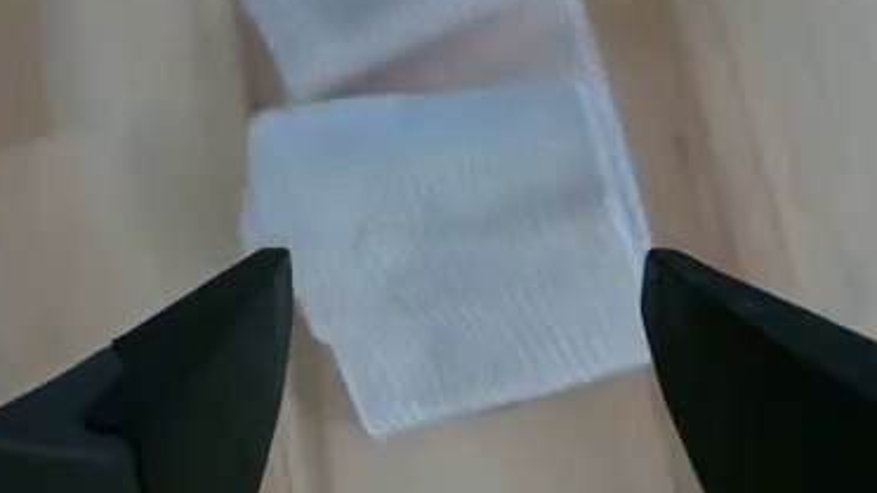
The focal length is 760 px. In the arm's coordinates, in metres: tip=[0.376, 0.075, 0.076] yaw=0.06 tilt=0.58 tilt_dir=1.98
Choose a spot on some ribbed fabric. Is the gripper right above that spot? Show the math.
Ribbed fabric: pixel (446, 192)
Going straight down, the gripper lands at: (505, 282)
Error right in the image ~ -0.012 m
Error up in the image ~ 0.019 m
Image right, in the arm's axes = (cos(yaw), sin(yaw)) = (cos(0.06), sin(0.06)) = (0.998, 0.060)
Image up, in the arm's axes = (-sin(yaw), cos(yaw)) = (-0.060, 0.998)
Move = error right * image right + error up * image up = -0.012 * (0.998, 0.060) + 0.019 * (-0.060, 0.998) = (-0.013, 0.018) m
New position = tip + move = (0.376, 0.075) + (-0.013, 0.018) = (0.363, 0.093) m
Length of the move = sqrt((-0.013)**2 + 0.018**2) = 0.022 m
Lined up (within 0.02 m)? 0.022 >= 0.02, so no
